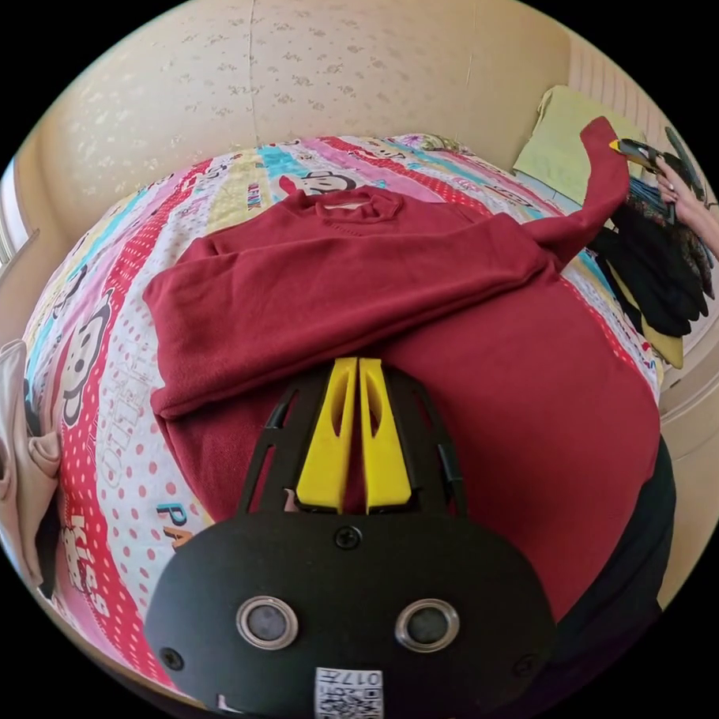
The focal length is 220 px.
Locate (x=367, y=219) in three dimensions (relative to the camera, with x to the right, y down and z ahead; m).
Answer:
(0.013, -0.209, 0.296)

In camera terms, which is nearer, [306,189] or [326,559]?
[326,559]

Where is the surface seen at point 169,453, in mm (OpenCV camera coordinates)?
(-139, 67, 118)

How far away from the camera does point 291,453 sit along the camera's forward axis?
0.073 metres

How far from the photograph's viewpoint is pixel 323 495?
6.1 cm

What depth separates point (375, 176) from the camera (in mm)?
462

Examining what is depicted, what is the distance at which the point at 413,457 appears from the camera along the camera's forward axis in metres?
0.073

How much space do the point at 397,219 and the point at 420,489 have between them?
364mm

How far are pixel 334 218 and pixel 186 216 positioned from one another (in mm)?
309

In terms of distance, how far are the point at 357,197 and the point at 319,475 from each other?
1.402 ft

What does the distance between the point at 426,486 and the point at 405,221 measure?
0.359m

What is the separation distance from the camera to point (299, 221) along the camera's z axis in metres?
0.274

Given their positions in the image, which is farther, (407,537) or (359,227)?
(359,227)

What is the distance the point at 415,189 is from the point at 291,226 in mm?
340

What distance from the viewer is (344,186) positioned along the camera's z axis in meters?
0.383

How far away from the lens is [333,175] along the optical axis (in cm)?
43.6

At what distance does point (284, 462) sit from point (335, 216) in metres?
0.333

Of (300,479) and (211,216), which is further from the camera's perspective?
(211,216)

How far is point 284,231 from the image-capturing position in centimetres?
25.6

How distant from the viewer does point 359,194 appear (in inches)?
13.70

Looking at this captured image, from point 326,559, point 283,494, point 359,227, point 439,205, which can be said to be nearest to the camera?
point 326,559

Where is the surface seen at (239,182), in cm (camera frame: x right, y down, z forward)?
(-29.3, -43.8, 40.0)

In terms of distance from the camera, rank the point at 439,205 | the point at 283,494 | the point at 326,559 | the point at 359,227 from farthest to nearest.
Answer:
the point at 439,205 → the point at 359,227 → the point at 283,494 → the point at 326,559
